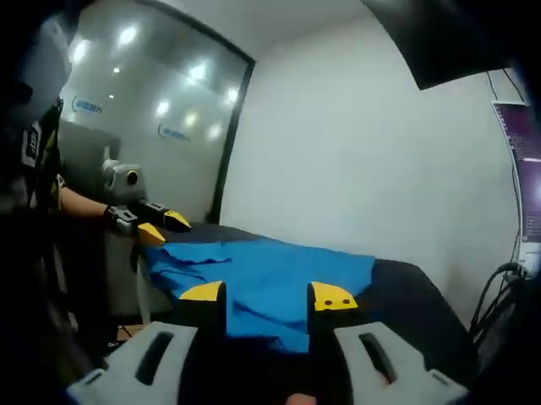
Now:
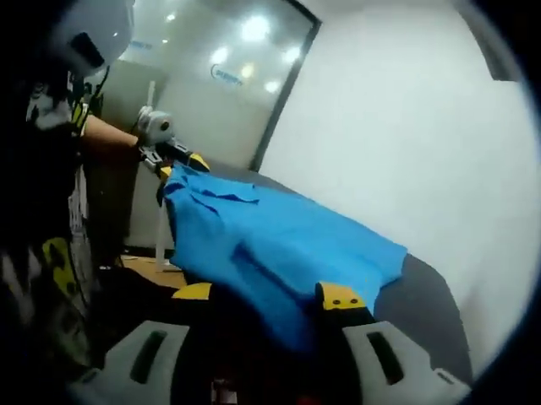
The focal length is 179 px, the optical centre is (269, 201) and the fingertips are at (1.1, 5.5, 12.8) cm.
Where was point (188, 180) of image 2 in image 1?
[165, 252]
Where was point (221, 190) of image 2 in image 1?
[198, 256]
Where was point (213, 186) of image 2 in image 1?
[190, 253]
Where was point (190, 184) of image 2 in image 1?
[172, 254]
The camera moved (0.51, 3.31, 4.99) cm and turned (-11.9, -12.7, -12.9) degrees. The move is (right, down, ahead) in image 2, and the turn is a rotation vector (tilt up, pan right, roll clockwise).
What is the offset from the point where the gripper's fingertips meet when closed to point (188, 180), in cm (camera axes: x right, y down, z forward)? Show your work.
In image 1: (165, 252)
Lens distortion: too large to triangulate
Estimated depth ≈ 31.0 cm
Right of the camera ≈ -15.2 cm
Down from the camera ≈ -3.8 cm
From the fingertips = (right, down, depth) - fingertips = (-15.2, -3.8, 31.0) - (1.1, 5.5, 12.8) = (-16.3, -9.3, 18.2) cm
Between the fingers? no
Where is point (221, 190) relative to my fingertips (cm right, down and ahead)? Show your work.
In image 1: (198, 256)
Lens distortion: too large to triangulate
Estimated depth ≈ 34.4 cm
Right of the camera ≈ -9.5 cm
Down from the camera ≈ -2.2 cm
From the fingertips = (right, down, depth) - fingertips = (-9.5, -2.2, 34.4) - (1.1, 5.5, 12.8) = (-10.6, -7.7, 21.6) cm
Between the fingers? no
